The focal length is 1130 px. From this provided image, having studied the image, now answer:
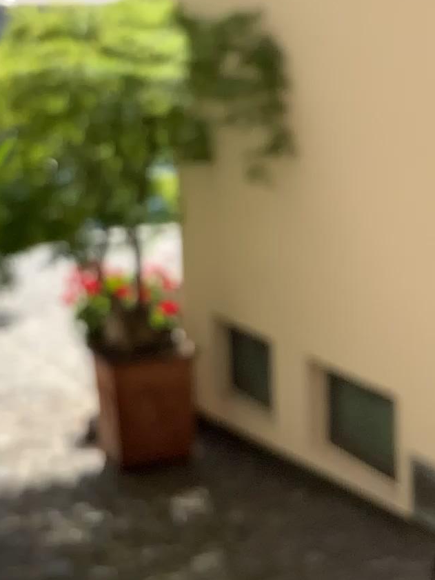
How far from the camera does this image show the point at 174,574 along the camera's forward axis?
410 centimetres

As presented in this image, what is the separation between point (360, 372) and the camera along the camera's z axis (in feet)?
15.0

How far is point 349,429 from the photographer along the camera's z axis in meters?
4.70

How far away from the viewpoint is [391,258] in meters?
4.25

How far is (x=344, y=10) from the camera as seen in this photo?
4.35m

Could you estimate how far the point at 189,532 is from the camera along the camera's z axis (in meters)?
4.57

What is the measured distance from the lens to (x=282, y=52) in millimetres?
4845

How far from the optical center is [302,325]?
502cm
